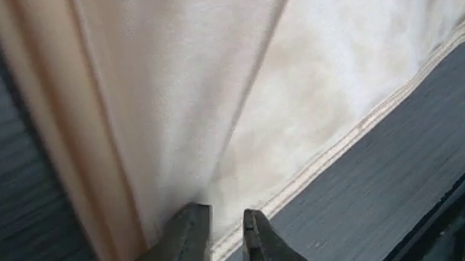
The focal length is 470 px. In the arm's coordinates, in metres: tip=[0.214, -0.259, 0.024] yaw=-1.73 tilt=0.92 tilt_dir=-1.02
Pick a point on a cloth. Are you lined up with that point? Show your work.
Cloth: pixel (206, 30)
Going straight down, the gripper lands at: (201, 207)
Gap right in the picture: about 0.001 m
Gap up in the picture: about 0.057 m
Picture right, in the arm's axes = (cos(yaw), sin(yaw)) = (cos(-1.73), sin(-1.73)) = (-0.159, -0.987)
Picture up, in the arm's axes = (-sin(yaw), cos(yaw)) = (0.987, -0.159)
Move = gap right * picture right + gap up * picture up = 0.001 * (-0.159, -0.987) + 0.057 * (0.987, -0.159) = (0.056, -0.010) m
Goal = tip + move = (0.214, -0.259) + (0.056, -0.010) = (0.270, -0.269) m
Length of the move = sqrt(0.056^2 + (-0.010)^2) = 0.057 m
Lined up (within 0.02 m)? 0.057 >= 0.02, so no
